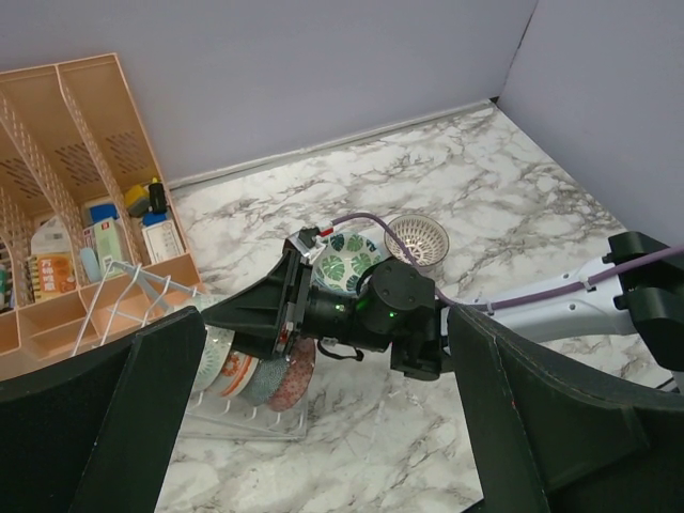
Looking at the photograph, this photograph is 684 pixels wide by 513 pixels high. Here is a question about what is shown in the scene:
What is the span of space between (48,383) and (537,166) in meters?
1.031

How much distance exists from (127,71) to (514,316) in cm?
66.7

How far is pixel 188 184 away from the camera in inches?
33.26

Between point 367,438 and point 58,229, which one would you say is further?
point 58,229

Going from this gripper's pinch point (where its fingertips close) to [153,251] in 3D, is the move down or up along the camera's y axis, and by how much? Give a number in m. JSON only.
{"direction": "up", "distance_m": 0.036}

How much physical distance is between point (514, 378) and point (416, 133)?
96.2 cm

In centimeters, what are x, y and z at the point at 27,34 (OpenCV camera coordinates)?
(-43.5, -31.0, 56.7)

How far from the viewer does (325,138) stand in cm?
93.3

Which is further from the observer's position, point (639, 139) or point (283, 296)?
point (639, 139)

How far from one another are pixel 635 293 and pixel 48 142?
0.821 m

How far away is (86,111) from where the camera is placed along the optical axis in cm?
66.1

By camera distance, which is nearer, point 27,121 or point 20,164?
point 27,121

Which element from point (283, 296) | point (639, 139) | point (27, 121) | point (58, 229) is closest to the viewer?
point (283, 296)

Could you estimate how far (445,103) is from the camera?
40.51 inches

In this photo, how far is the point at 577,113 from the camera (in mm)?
920

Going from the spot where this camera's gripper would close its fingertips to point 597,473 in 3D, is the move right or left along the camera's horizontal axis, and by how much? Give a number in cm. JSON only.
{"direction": "right", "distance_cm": 4.5}

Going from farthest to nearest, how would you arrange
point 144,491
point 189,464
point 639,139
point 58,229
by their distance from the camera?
point 639,139 > point 58,229 > point 189,464 > point 144,491

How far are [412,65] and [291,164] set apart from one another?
334 millimetres

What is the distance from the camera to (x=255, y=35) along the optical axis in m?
0.698

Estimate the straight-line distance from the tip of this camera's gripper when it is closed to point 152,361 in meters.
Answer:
0.059

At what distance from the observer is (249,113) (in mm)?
802

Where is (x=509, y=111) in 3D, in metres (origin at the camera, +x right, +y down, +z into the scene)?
(0.431, -0.397, 1.097)

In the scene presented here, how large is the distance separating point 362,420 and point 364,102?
0.652 metres

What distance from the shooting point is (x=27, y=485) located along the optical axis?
0.068m

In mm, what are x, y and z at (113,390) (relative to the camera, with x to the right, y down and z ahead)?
(-52, 29, 92)

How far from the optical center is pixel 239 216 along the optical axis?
80.8 centimetres

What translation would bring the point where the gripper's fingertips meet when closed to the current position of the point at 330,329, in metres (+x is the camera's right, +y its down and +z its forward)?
(-0.009, 0.053, 0.294)
